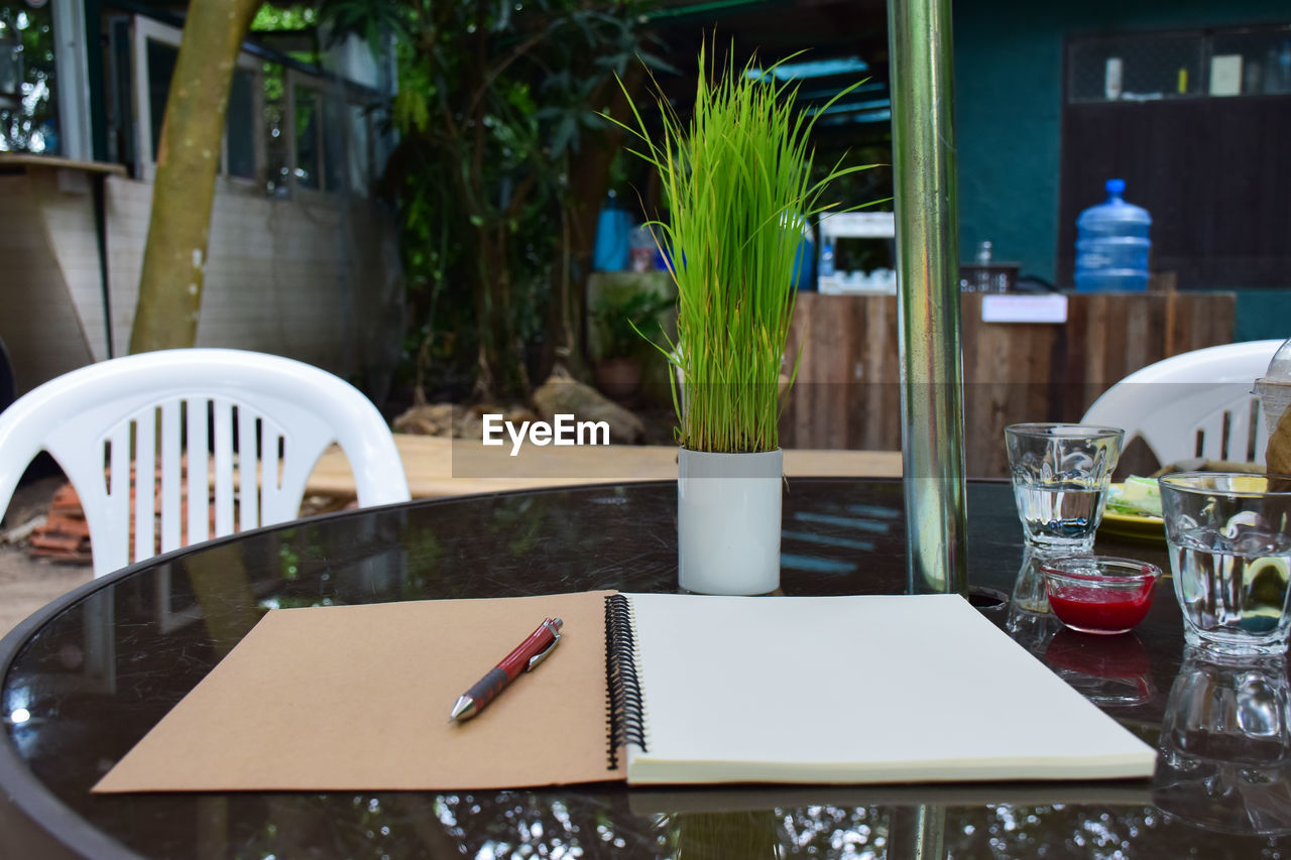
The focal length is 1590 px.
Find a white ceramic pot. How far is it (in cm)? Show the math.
Location: (728, 522)
Edge pixels: (728, 593), (729, 455)
Apparent size = √((729 - 728)² + (593 - 455)²) = 138 px
True size ≈ 7.7 cm
Depth = focal length × true size / apparent size = 1590 × 7.7 / 138 = 88.7 cm
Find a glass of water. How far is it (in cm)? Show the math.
Location: (1061, 482)
Edge pixels: (1057, 551), (1064, 423)
Apparent size = √((1064 - 1057)² + (551 - 423)²) = 128 px
True size ≈ 7.7 cm
Depth = focal length × true size / apparent size = 1590 × 7.7 / 128 = 95.6 cm
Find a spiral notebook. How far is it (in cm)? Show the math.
Location: (629, 700)
Edge pixels: (118, 762), (1148, 746)
Apparent size = √((1148 - 118)² + (762 - 746)²) = 1030 px
True size ≈ 46.6 cm
Depth = focal length × true size / apparent size = 1590 × 46.6 / 1030 = 71.9 cm
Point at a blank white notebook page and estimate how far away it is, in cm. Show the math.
Location: (856, 695)
Edge pixels: (639, 671), (1154, 753)
Apparent size = √((1154 - 639)² + (753 - 671)²) = 521 px
True size ≈ 23.4 cm
Depth = focal length × true size / apparent size = 1590 × 23.4 / 521 = 71.4 cm
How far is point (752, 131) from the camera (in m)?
0.852
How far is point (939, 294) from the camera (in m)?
0.827
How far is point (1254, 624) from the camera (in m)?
0.796
